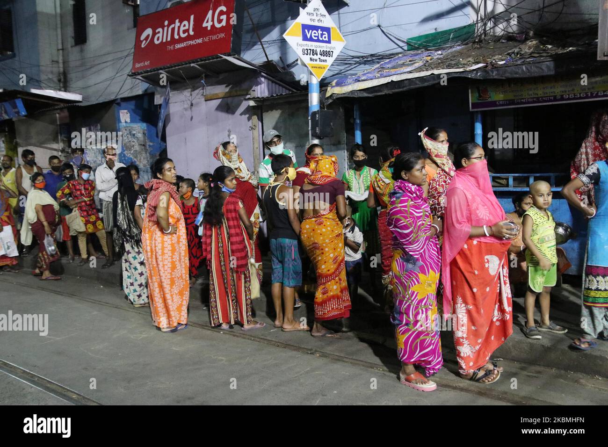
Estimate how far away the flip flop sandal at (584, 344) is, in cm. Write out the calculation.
Opposite edges: (571, 343), (595, 346)
True size ≈ 21.1 cm
Size in pixels = sqrt((595 - 571)^2 + (346 - 343)^2) = 24 px
Focal length ≈ 510 px
Distance from the camera = focal length * true size / size in pixels = 510 * 21.1 / 24 = 448.4 cm
